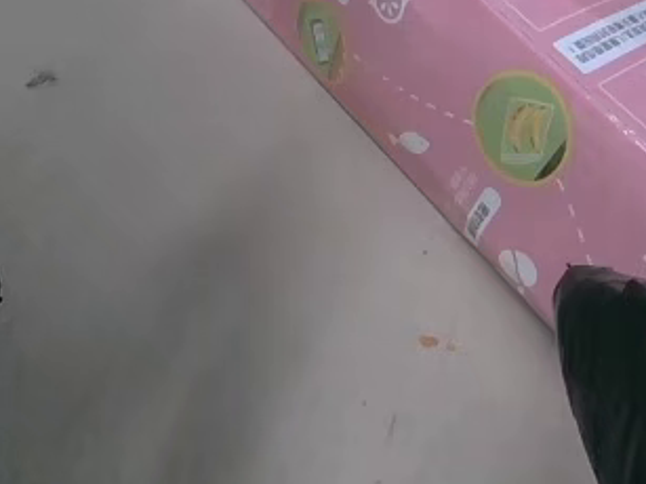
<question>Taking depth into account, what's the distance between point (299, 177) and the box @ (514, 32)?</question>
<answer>Best guess: 5.9cm.</answer>
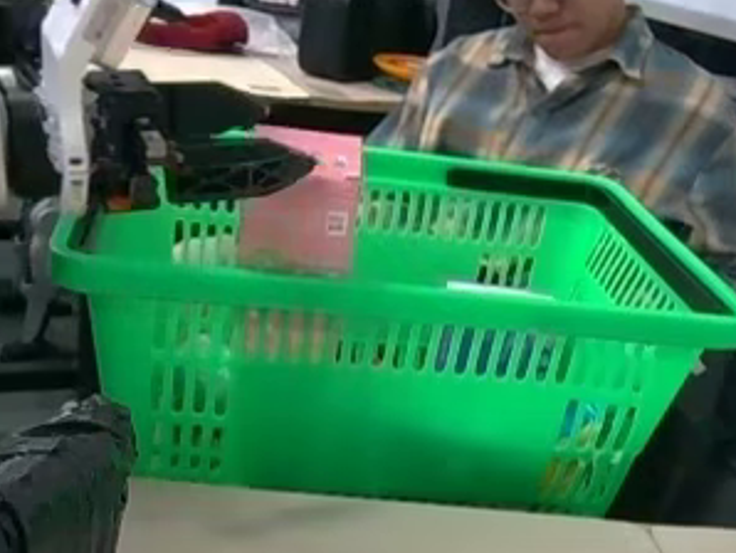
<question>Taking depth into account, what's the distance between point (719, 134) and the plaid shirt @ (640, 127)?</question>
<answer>Best guess: 9.4cm.</answer>
